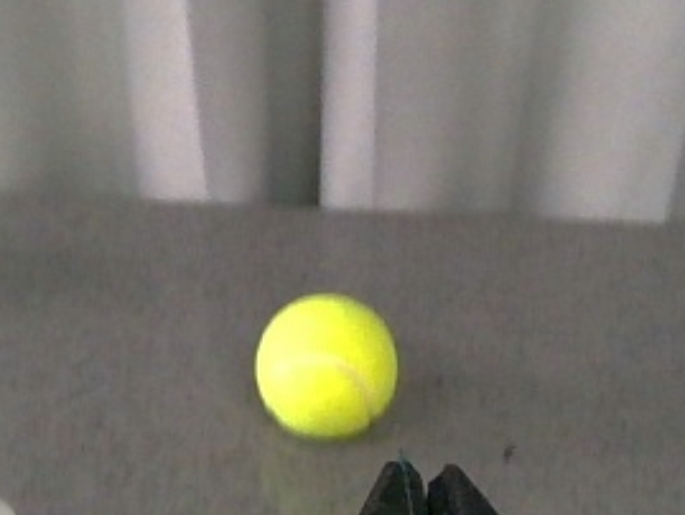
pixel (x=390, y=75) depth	62.4 cm.
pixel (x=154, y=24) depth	61.3 cm.
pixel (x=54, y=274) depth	61.2 cm.
